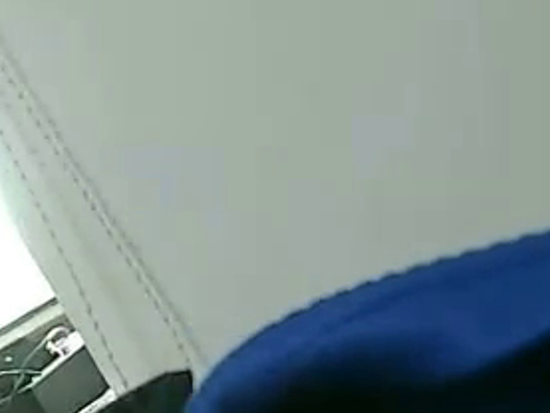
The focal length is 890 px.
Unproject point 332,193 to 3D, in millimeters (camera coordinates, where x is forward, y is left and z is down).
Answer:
(640, -41, -9)

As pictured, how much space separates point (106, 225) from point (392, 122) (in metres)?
0.236

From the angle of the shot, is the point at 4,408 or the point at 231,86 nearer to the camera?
the point at 231,86

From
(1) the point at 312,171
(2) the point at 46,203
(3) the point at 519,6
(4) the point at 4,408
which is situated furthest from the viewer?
(4) the point at 4,408

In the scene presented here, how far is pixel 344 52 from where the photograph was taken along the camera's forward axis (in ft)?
2.023

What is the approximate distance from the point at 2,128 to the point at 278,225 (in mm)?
234

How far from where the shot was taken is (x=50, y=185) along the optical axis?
70.0 cm

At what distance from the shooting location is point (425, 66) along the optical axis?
23.73 inches

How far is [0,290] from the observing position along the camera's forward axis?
1.014 meters

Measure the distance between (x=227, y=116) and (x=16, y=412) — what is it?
343mm

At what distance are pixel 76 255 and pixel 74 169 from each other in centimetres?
6.9

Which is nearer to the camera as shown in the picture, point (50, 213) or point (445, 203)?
point (445, 203)

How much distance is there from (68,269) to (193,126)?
0.160 meters

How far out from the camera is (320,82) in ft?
2.052

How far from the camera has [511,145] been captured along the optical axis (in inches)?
23.51

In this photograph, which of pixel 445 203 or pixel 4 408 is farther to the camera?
pixel 4 408

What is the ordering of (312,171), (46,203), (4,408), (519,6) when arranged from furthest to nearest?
(4,408) > (46,203) > (312,171) > (519,6)

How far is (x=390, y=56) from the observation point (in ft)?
1.996

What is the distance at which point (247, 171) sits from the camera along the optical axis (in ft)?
2.148

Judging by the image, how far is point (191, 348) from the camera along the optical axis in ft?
2.286

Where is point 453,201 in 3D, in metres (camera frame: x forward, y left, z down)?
(0.616, -0.122, -0.003)

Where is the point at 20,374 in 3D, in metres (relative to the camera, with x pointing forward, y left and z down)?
(0.846, 0.243, 0.161)

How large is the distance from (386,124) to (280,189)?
0.090m
